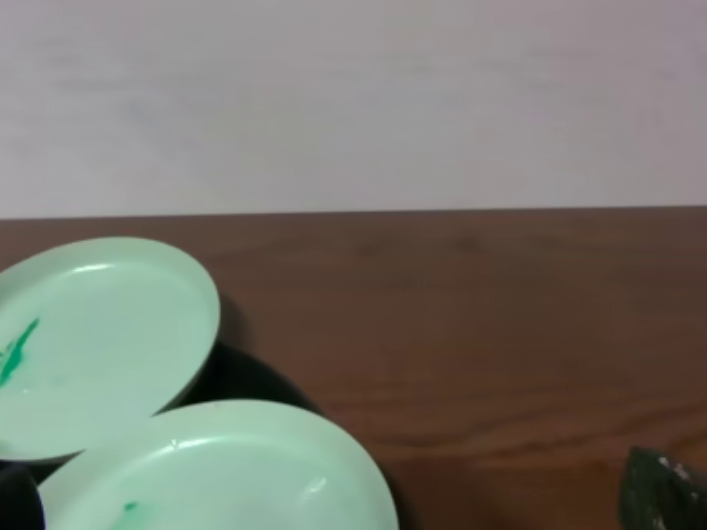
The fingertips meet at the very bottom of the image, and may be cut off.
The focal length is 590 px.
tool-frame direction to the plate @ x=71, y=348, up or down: Down
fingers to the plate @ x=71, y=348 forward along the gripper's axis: 10 in
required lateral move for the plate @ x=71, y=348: Left
